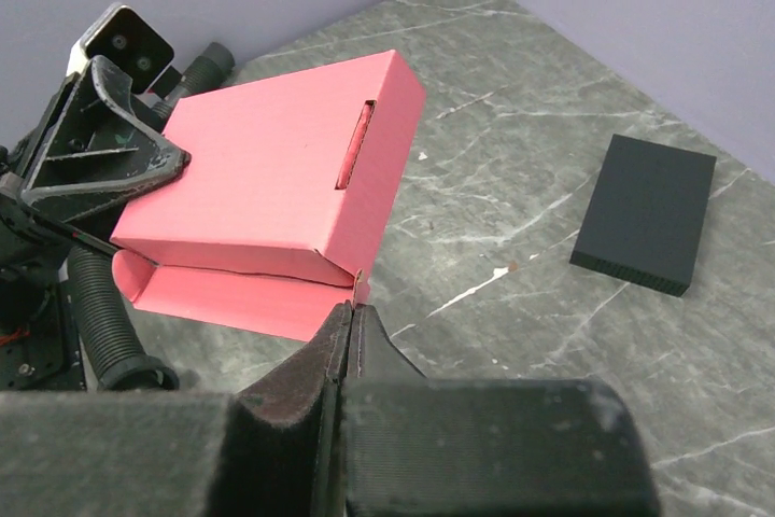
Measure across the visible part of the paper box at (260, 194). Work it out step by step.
Physical size ≈ 10.2 cm
Edge pixels: (222, 324), (297, 72)
Size in the image = sqrt((297 - 222)^2 + (324 - 72)^2) = 263 px
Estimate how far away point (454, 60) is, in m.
0.64
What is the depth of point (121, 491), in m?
0.03
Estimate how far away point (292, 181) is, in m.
0.16
